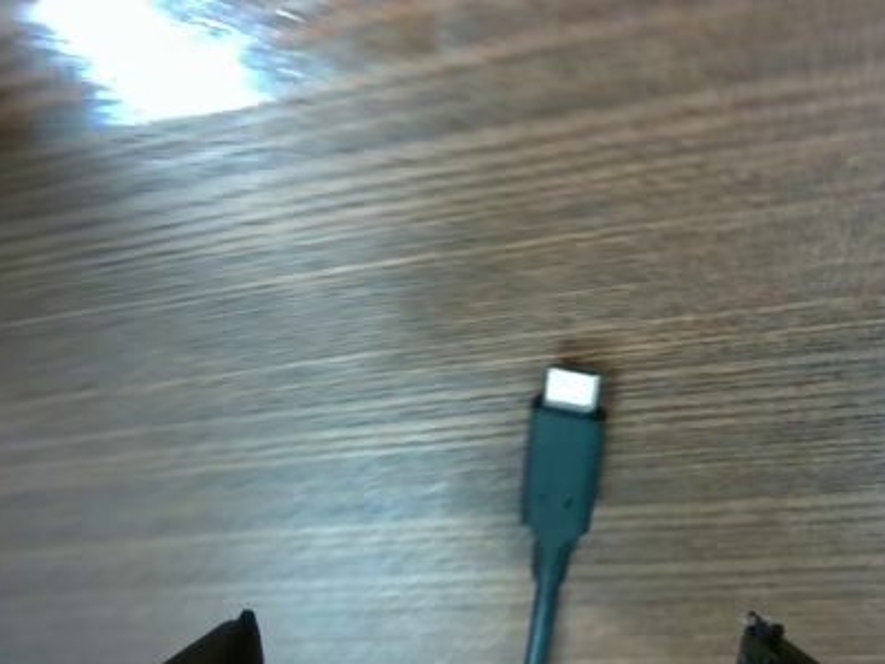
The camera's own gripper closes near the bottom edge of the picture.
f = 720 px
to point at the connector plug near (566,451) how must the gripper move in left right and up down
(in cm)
right by 1.1 cm; up by 1.4 cm
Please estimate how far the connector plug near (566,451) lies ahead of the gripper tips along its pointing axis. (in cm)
3.1 cm
